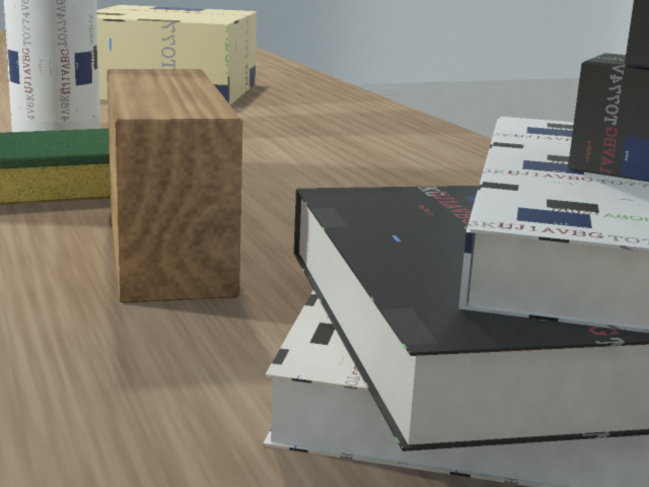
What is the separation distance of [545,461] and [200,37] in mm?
614

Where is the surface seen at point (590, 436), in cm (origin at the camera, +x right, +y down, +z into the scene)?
(7.3, 5.3, 26.2)

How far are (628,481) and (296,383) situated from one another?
0.332 feet

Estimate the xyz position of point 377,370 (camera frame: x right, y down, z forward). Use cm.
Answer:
(1.6, 3.8, 27.9)

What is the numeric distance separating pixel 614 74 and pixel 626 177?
35mm

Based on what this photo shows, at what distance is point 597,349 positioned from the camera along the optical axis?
25.5cm

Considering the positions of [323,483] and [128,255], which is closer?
[323,483]

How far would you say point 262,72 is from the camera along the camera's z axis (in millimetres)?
1043

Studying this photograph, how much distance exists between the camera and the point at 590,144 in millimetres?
327

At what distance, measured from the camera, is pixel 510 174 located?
0.324m

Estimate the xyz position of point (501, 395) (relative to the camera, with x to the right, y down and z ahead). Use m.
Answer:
(0.047, 0.040, 0.253)

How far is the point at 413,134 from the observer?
29.93 inches

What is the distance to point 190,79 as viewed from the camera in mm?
478

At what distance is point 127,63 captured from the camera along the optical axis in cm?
83.2

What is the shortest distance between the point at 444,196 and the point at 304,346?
107mm

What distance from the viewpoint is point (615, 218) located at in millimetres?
279

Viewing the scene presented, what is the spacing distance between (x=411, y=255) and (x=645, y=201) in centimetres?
7.5

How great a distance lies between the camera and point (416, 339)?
0.817ft

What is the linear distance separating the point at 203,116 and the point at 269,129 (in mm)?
369
